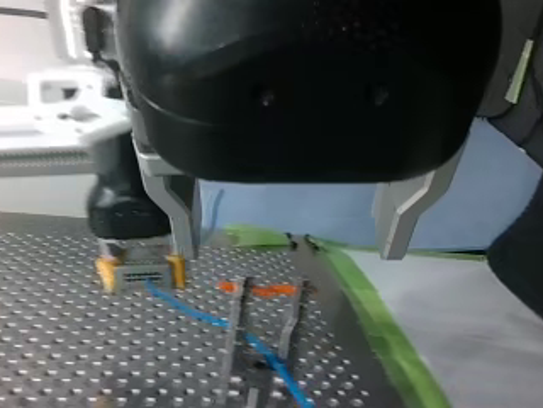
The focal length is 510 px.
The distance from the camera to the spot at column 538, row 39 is 1056 millimeters.
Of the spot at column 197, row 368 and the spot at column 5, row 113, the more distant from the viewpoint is the spot at column 197, row 368.
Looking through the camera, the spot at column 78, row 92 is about 295 millimeters away.
